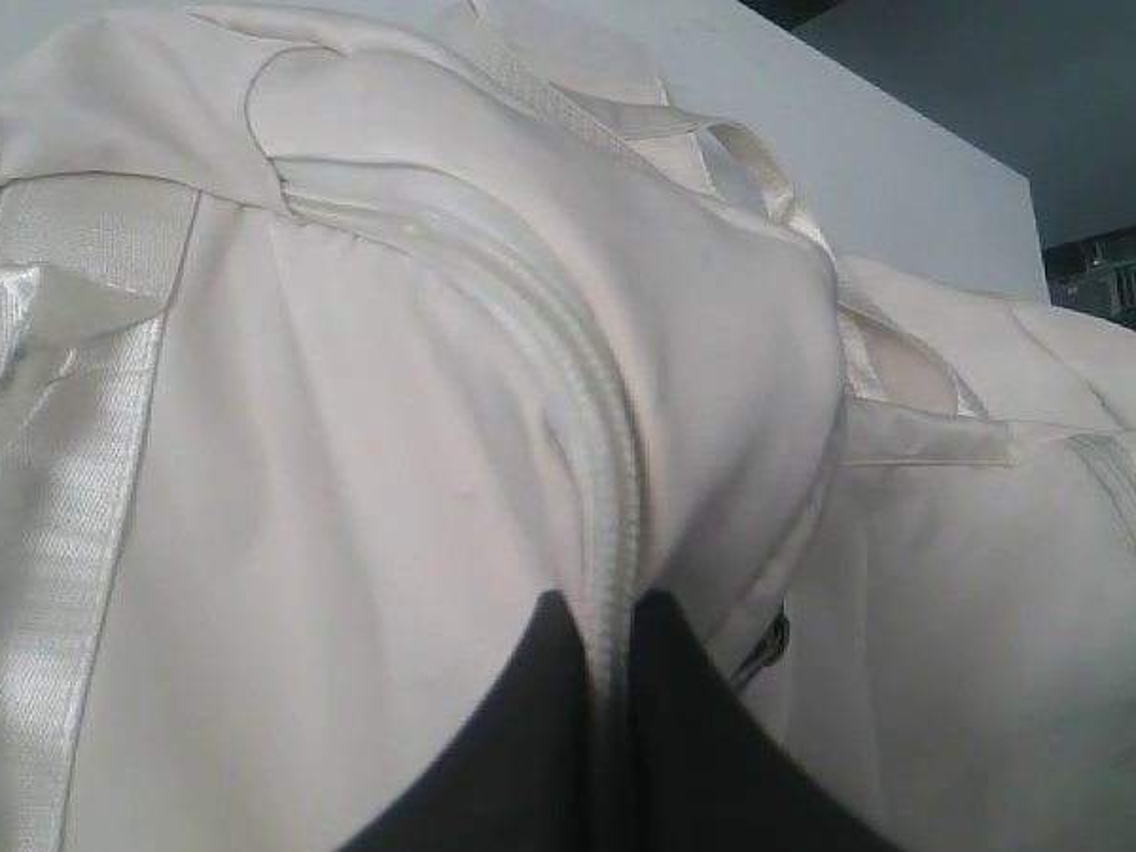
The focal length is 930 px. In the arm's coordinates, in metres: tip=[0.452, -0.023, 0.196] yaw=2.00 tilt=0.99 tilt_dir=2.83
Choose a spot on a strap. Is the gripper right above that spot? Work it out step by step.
Strap: at (88, 247)
Spot straight below the gripper: (151, 682)
Gap right in the image ≈ -0.023 m
Gap up in the image ≈ 0.106 m
Image right, in the arm's axes = (cos(yaw), sin(yaw)) = (cos(2.00), sin(2.00)) = (-0.416, 0.909)
Image up, in the arm's axes = (-sin(yaw), cos(yaw)) = (-0.909, -0.416)
Move = gap right × image right + gap up × image up = -0.023 × (-0.416, 0.909) + 0.106 × (-0.909, -0.416) = (-0.087, -0.065) m
Target = tip + move = (0.452, -0.023) + (-0.087, -0.065) = (0.365, -0.088) m
Distance to move = √((-0.087)² + (-0.065)²) = 0.109 m
Lined up (within 0.02 m)? 0.109 ≥ 0.02, so no
